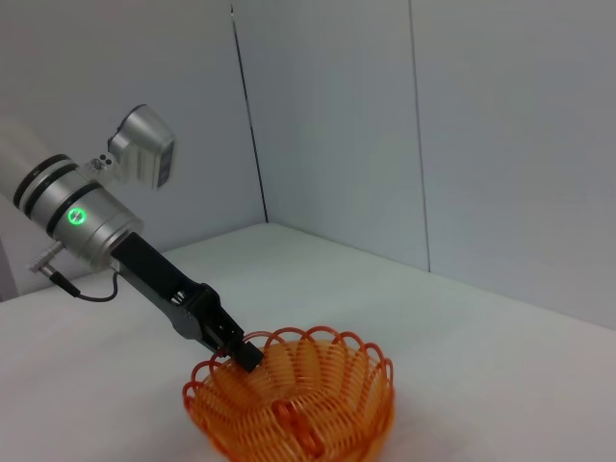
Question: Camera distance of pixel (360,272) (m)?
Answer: 0.717

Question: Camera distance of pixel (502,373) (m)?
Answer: 0.464

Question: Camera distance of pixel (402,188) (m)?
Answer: 0.685

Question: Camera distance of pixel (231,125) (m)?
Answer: 0.931

